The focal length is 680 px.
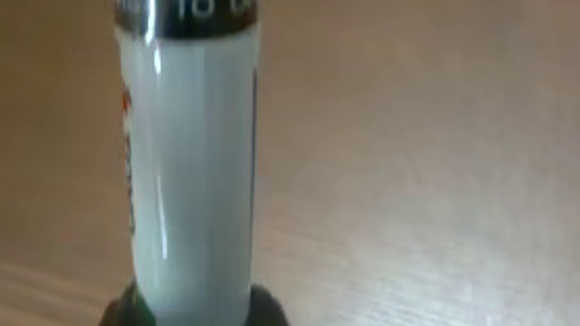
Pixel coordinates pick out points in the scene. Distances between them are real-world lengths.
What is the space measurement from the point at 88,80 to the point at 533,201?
0.15 metres

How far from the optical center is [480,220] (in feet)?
0.76

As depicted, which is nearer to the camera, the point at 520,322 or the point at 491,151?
the point at 491,151

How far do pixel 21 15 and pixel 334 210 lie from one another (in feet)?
0.39

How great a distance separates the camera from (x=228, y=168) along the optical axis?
73 mm

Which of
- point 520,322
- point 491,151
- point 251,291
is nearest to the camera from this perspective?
point 251,291

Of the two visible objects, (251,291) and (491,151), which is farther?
(491,151)

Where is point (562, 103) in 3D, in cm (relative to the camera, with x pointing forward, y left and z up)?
(21.7, -8.2, 1.9)

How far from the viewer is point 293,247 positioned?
0.761 ft

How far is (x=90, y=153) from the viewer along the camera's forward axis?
216mm

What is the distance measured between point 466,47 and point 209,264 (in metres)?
0.15

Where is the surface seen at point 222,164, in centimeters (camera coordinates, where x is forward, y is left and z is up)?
(7.3, 0.7, 0.0)

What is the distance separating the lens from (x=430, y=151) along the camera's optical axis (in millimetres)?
221

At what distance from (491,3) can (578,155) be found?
5.7 cm

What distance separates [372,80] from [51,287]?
5.14 inches

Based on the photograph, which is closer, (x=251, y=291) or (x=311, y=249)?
(x=251, y=291)

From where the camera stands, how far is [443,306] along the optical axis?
9.55 inches

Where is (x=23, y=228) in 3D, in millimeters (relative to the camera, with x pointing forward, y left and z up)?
(225, 91, -23)

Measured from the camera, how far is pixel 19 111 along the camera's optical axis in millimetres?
210

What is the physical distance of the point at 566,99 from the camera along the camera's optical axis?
0.22 metres

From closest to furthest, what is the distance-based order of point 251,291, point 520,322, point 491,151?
point 251,291 → point 491,151 → point 520,322

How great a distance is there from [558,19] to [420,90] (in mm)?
44

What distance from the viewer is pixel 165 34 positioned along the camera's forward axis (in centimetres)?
6.6
